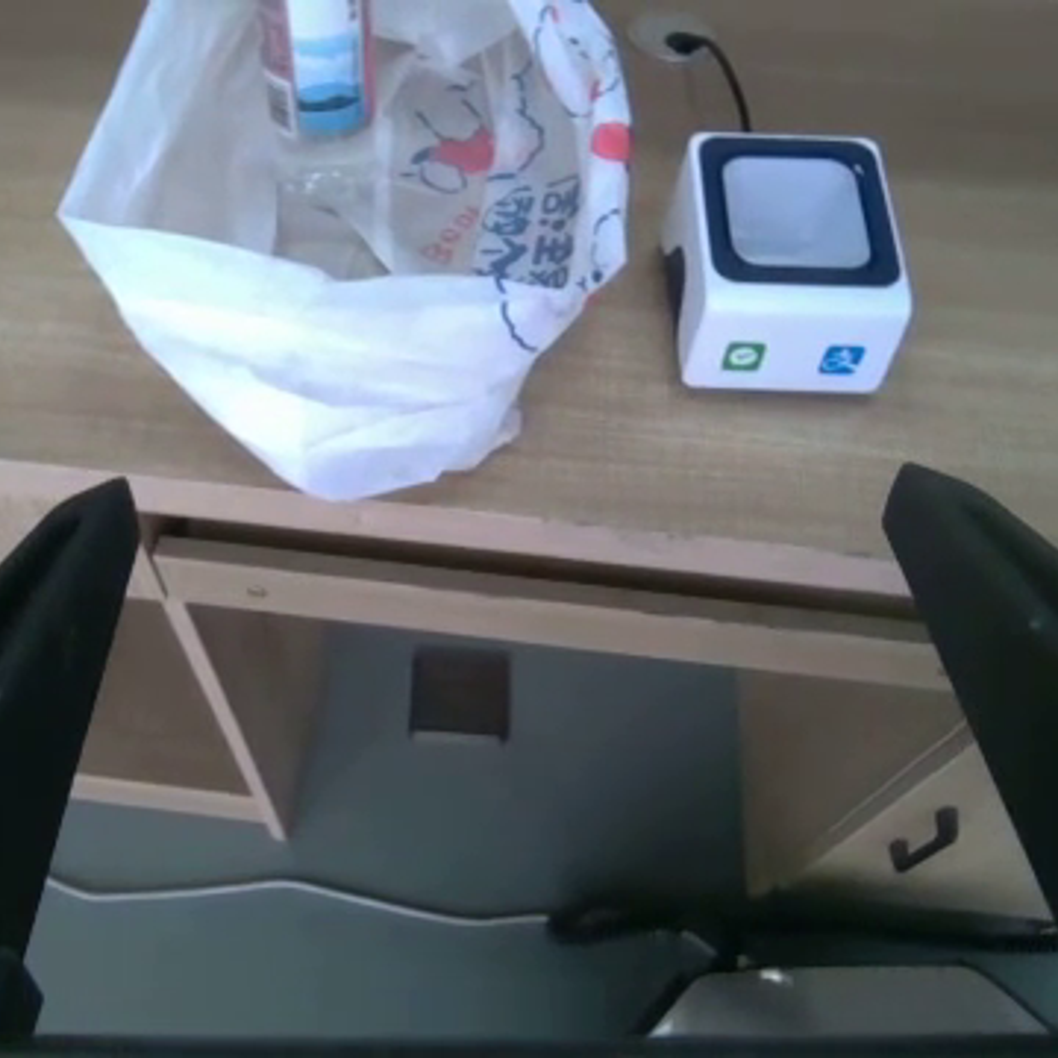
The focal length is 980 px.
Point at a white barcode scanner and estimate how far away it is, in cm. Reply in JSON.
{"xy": [786, 268], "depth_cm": 42.5}
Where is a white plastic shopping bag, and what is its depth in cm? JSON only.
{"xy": [348, 324], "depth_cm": 38.4}
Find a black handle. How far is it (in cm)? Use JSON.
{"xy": [903, 856], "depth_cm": 78.4}
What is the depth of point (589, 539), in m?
0.428
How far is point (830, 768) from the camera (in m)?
0.818
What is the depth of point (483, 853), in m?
1.041
